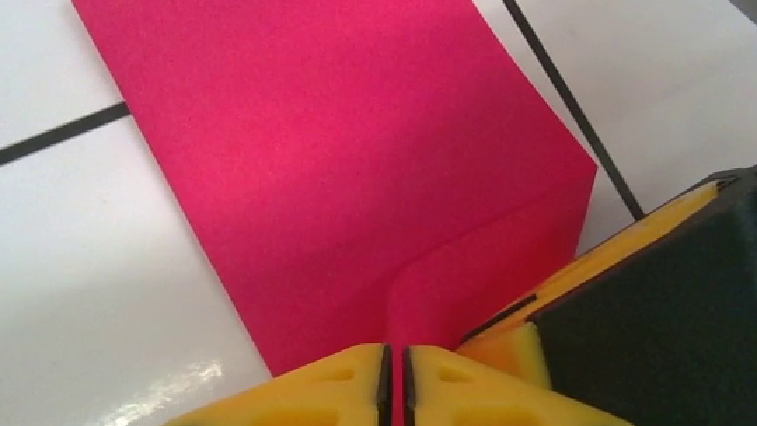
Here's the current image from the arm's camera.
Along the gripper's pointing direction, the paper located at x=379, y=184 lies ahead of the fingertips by 6 centimeters.
